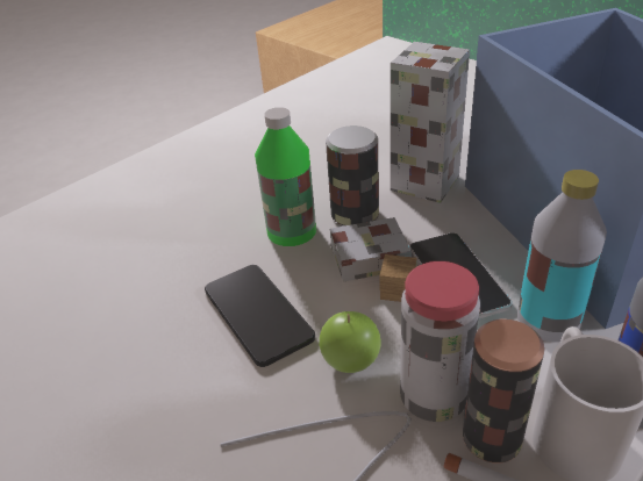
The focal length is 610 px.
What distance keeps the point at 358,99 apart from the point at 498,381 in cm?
74.5

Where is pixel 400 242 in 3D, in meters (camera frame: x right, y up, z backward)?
(0.096, -0.002, -0.740)

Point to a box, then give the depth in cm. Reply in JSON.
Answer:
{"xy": [366, 246], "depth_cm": 73.7}

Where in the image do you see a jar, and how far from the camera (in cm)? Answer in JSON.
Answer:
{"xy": [437, 339], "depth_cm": 50.0}

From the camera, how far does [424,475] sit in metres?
0.535

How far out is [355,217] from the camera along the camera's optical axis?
801mm

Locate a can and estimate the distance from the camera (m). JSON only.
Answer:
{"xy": [352, 174], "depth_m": 0.759}

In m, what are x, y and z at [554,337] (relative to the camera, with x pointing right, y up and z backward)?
(0.243, -0.102, -0.637)

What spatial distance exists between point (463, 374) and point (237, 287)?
302mm

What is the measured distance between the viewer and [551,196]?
2.232 ft

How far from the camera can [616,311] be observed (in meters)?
0.637

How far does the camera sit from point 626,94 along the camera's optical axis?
79.3 centimetres

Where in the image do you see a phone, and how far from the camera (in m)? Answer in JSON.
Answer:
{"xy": [259, 315], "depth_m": 0.690}

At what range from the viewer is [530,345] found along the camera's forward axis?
1.537 ft

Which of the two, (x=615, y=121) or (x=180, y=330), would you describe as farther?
(x=180, y=330)

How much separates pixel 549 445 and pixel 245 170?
0.602 meters

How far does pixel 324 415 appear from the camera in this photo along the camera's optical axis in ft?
1.939

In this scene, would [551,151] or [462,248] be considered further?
[462,248]

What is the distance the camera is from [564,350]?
0.515m

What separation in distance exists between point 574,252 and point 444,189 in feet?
0.988

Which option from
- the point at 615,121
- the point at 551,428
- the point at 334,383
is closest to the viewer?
the point at 551,428
